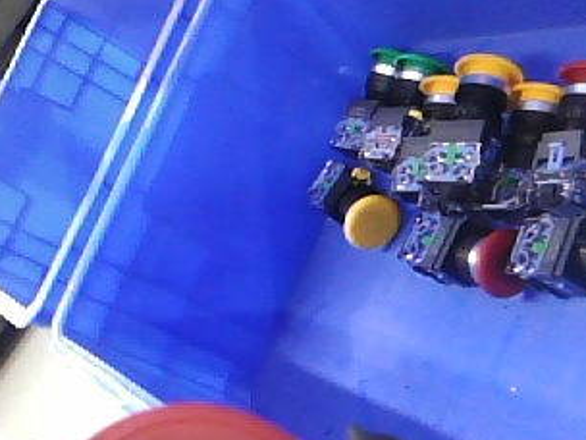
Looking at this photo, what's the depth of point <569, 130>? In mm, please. 517 millimeters
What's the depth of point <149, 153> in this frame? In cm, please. 63 centimeters
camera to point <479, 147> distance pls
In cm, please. 54 centimeters
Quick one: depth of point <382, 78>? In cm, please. 67 centimeters
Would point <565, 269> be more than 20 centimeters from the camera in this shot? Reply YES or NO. YES
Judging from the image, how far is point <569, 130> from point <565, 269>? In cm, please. 7 centimeters
